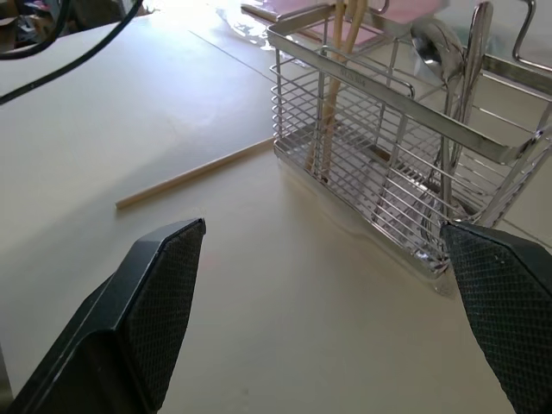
Euclidean pixel (143, 213)–the metal spoon at (443, 51) ... 28.1 centimetres.
dist pixel (457, 54) to pixel (227, 197) ... 22.6 centimetres.
pixel (97, 169)–pixel (79, 191) distance ... 3.5 centimetres.
deeper of the metal spoon at (443, 51) and pixel (143, 213) ... Pixel (143, 213).
distance pixel (359, 282) to pixel (238, 180) ... 16.2 centimetres.
range to pixel (97, 169) ... 37.6 centimetres.
pixel (359, 282) z distance from camera ... 27.5 centimetres.
